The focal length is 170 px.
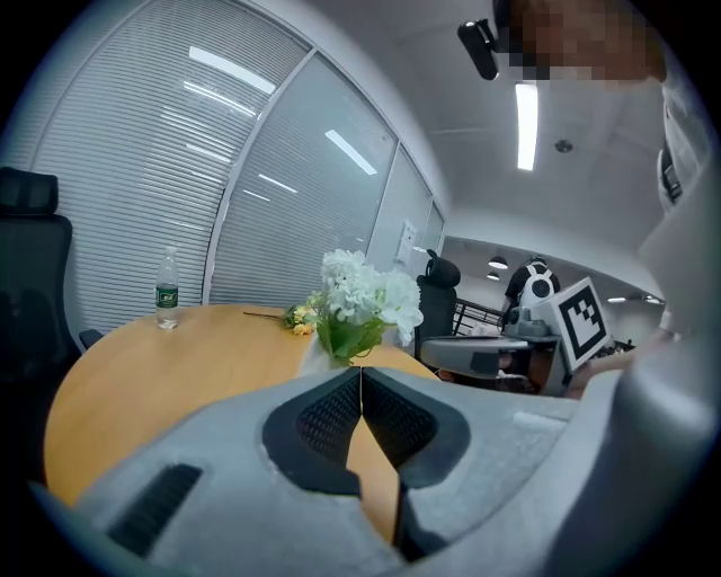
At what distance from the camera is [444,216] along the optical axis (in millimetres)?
2811

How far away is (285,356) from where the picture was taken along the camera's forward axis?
44.4cm

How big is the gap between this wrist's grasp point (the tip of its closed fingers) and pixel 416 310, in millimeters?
69

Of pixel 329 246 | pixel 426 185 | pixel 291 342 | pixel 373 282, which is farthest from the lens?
pixel 426 185

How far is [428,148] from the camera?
6.009ft

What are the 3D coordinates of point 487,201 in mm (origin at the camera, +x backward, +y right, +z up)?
(-2665, 2446, 1653)

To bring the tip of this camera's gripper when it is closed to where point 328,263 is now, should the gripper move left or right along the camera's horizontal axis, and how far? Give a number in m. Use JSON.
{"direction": "left", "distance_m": 0.043}

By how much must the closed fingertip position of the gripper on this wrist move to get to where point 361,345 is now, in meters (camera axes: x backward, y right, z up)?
(-0.068, -0.009, -0.011)

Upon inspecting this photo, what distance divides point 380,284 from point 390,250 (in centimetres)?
165.1

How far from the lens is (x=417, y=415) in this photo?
0.059 m

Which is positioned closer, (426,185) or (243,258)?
(243,258)

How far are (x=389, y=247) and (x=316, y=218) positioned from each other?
0.914m

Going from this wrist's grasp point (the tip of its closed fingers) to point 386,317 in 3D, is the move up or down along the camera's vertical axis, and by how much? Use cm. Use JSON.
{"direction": "up", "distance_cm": 2.8}

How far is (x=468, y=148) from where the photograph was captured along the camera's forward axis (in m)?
2.167

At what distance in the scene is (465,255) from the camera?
422.9 cm

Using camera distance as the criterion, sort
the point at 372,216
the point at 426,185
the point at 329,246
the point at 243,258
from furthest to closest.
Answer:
the point at 426,185
the point at 372,216
the point at 329,246
the point at 243,258

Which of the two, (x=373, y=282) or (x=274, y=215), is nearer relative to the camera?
(x=373, y=282)

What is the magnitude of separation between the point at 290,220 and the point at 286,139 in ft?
1.490

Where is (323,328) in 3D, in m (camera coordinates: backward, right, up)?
(-0.180, -0.041, -0.047)

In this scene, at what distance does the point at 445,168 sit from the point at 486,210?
44.77 inches

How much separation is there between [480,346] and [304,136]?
118.3 cm

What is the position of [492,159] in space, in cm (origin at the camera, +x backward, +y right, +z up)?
(-211.3, 229.8, 221.8)

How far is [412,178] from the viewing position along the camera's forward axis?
5.682 ft

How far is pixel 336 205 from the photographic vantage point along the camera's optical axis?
1078mm

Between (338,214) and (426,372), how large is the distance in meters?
1.059

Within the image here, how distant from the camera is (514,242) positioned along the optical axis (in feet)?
7.740

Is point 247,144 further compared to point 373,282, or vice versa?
point 247,144
